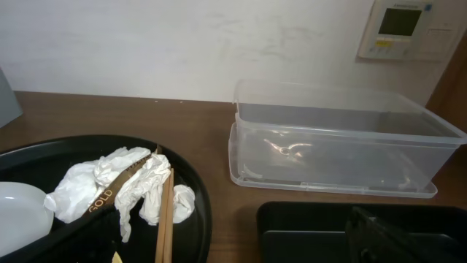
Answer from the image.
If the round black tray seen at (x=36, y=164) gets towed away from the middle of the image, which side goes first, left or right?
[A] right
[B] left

[B]

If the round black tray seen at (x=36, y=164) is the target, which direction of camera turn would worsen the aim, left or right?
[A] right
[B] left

[A]

